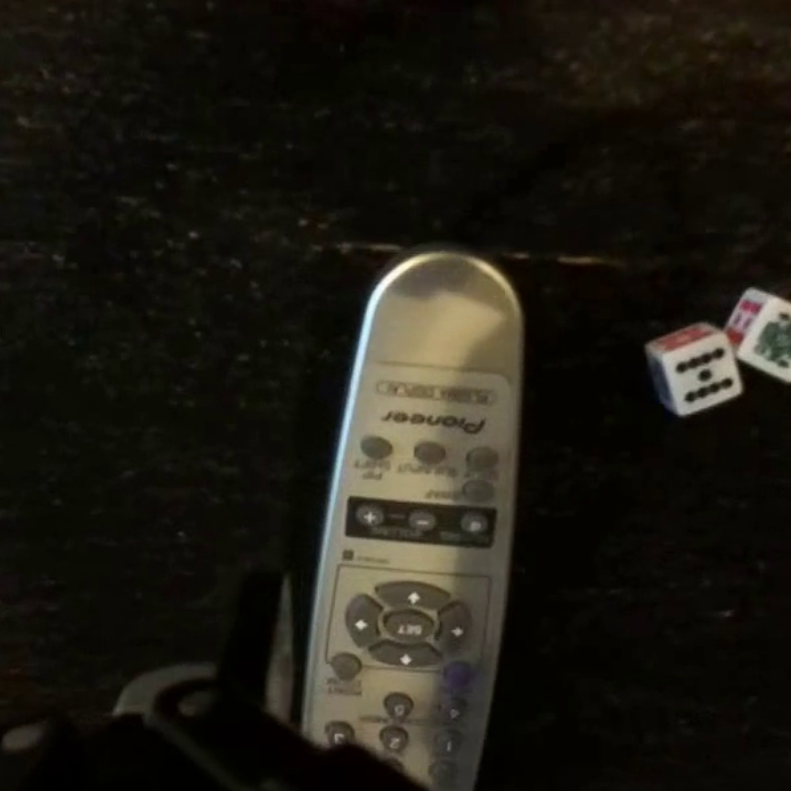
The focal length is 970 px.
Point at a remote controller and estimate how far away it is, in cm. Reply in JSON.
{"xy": [410, 589], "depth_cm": 23.5}
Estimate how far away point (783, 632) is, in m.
0.27
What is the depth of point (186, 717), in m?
0.11
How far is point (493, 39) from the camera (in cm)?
21.7
